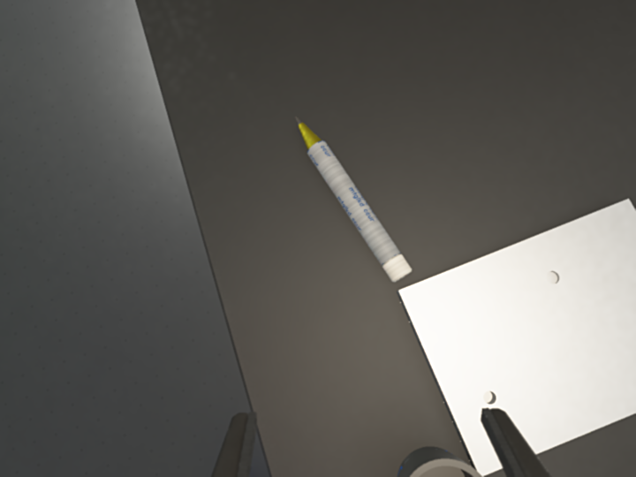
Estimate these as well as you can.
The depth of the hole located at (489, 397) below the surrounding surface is 9 millimetres.
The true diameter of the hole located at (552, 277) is 8 millimetres.
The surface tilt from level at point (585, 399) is 0 degrees.
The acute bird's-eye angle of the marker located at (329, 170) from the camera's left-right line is 58 degrees.
